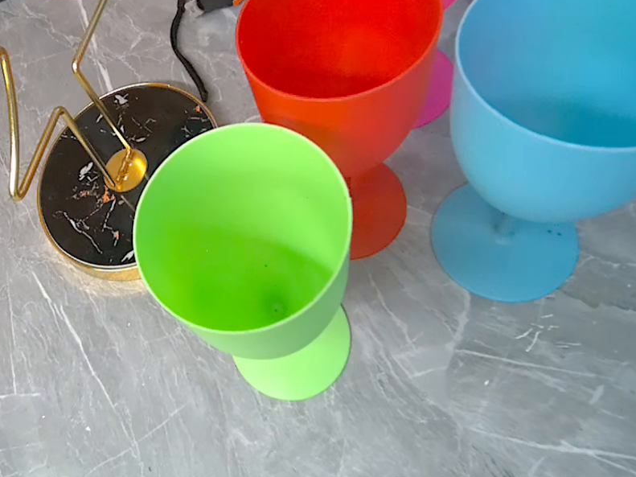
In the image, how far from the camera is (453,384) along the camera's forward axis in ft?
1.137

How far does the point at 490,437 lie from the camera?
0.336 m

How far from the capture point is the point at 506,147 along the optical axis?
0.752 ft

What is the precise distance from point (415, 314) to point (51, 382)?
246 mm

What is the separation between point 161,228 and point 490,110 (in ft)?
0.427

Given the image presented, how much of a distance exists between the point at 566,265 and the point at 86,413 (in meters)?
0.305

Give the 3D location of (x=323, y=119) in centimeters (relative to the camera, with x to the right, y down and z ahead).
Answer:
(0.0, -4.7, 23.5)

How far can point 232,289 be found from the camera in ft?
0.937

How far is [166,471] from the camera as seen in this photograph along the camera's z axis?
33.3cm

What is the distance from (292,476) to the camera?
1.085 feet

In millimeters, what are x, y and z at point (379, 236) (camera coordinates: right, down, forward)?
(34, -2, 380)

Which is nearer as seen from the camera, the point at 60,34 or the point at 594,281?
the point at 594,281

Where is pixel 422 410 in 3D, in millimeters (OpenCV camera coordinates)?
(52, 89, 342)

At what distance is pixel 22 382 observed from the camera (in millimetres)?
357

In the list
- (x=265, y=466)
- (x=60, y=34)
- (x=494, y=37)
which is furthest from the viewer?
(x=60, y=34)

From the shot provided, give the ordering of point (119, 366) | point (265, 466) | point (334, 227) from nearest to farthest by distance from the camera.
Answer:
point (334, 227) → point (265, 466) → point (119, 366)

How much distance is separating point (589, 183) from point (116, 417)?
28.5 cm

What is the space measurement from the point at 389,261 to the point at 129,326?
0.179m

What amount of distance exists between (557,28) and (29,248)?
36.4 centimetres

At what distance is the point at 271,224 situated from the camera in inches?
10.79

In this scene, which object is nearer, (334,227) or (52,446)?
(334,227)

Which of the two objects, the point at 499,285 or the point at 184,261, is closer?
the point at 184,261

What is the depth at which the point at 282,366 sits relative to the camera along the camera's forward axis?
13.83 inches
